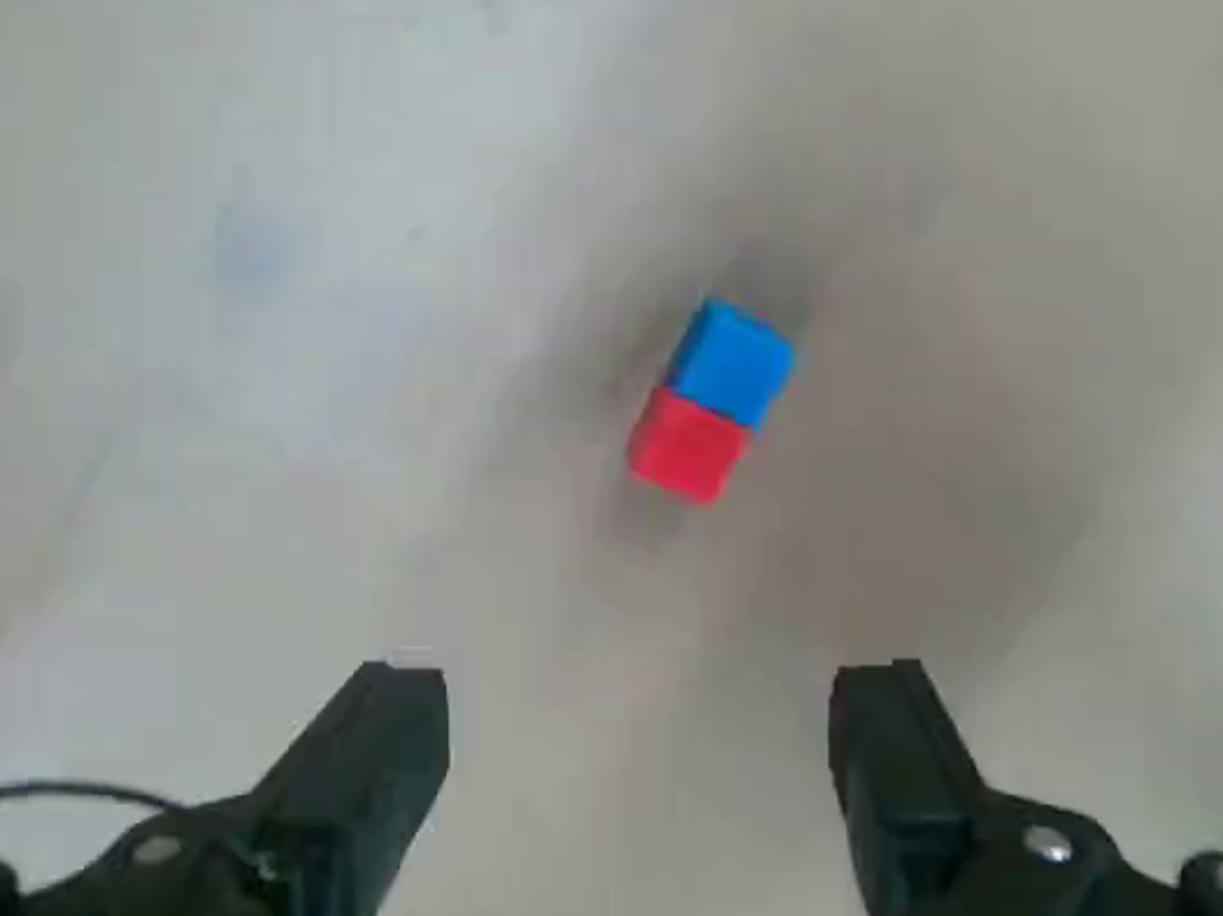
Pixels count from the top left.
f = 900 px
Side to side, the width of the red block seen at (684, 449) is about 38 millimetres.
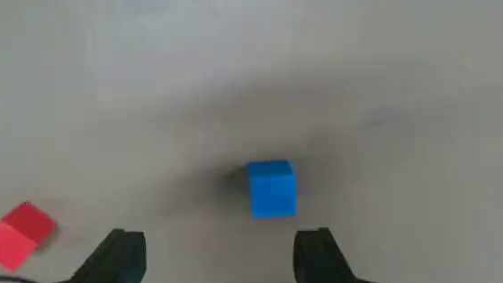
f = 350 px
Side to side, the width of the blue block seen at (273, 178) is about 36 millimetres.
